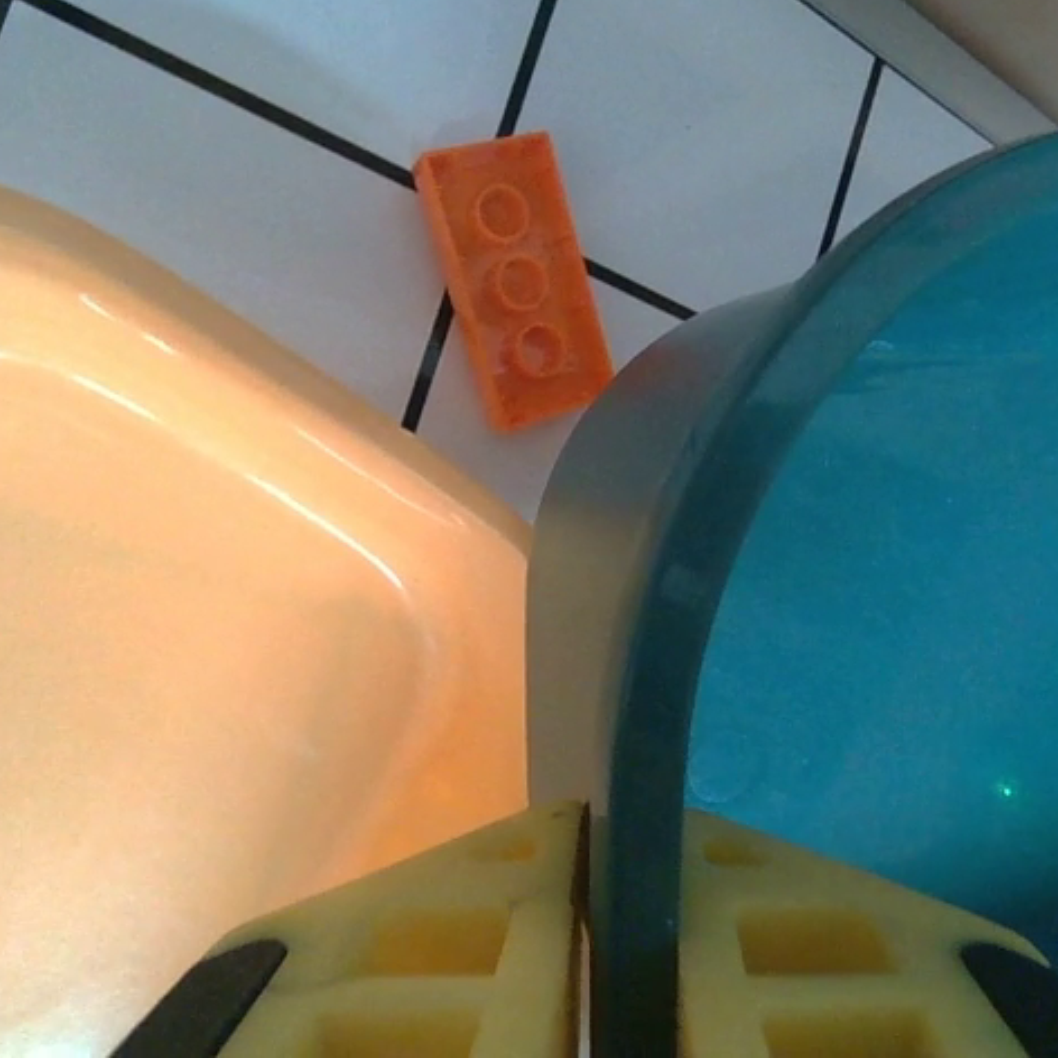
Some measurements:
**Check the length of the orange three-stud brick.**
About 6.4 cm, I think.

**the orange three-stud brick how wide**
Probably around 3.3 cm.

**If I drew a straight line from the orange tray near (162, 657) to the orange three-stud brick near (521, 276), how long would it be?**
Around 11.5 cm, point to point.

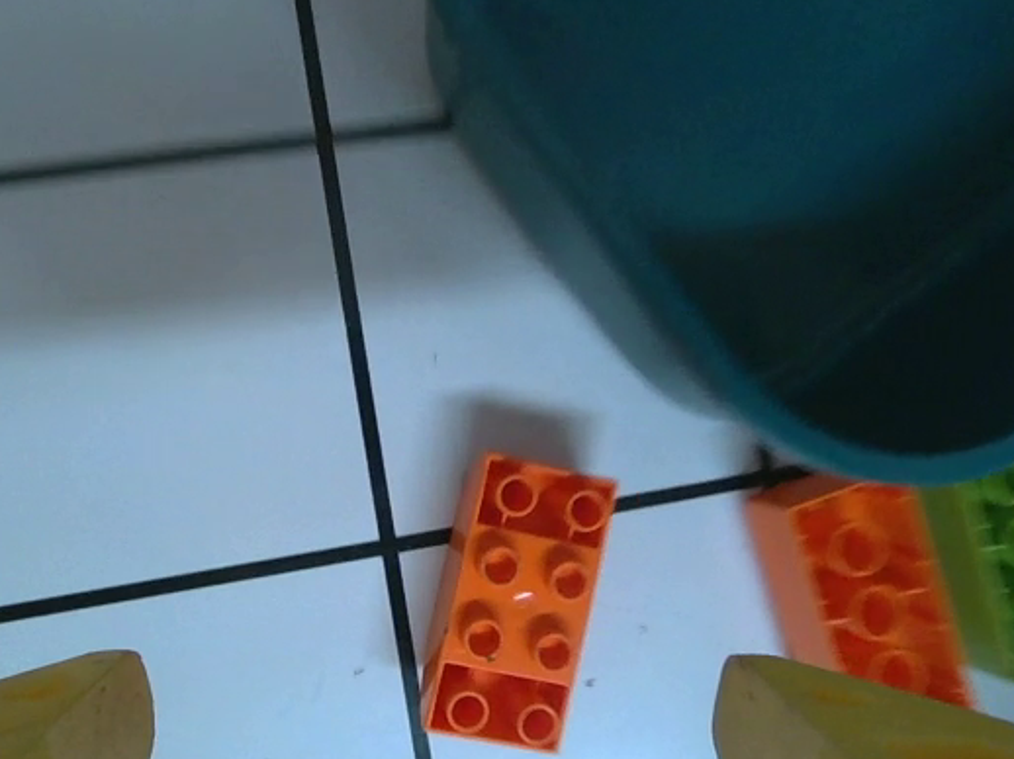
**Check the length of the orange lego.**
About 6.3 cm, I think.

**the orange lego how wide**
Probably around 3.4 cm.

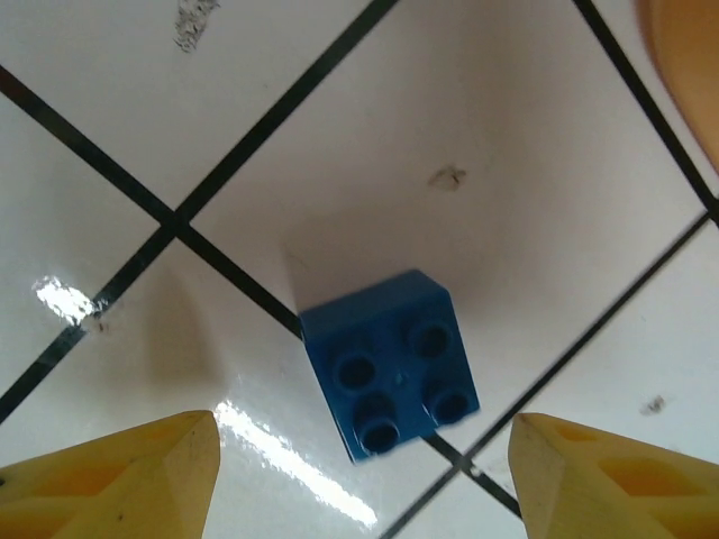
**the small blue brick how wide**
Probably around 3.1 cm.

